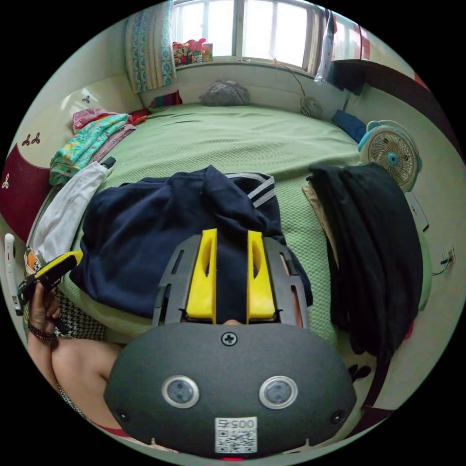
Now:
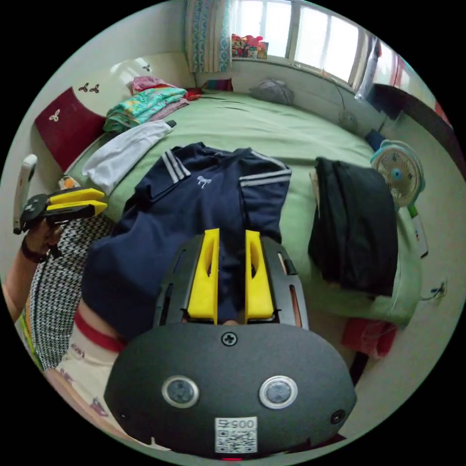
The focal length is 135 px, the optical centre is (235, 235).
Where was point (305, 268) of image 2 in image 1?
[328, 337]
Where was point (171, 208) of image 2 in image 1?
[125, 305]
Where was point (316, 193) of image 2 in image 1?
[321, 220]
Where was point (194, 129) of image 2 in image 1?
[136, 161]
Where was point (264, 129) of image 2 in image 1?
[224, 138]
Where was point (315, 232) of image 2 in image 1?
[336, 288]
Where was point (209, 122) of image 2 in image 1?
[155, 147]
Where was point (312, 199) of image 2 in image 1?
[318, 231]
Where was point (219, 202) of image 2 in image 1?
hidden
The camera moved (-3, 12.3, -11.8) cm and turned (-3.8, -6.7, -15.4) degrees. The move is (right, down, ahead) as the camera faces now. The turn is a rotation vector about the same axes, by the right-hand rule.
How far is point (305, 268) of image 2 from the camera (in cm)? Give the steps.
Same point in image 1: (328, 337)
Lens distortion: too large to triangulate
Depth by eye: about 26.4 cm
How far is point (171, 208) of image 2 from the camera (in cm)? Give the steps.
Same point in image 1: (125, 305)
Lens distortion: too large to triangulate
Depth by eye: about 31.2 cm
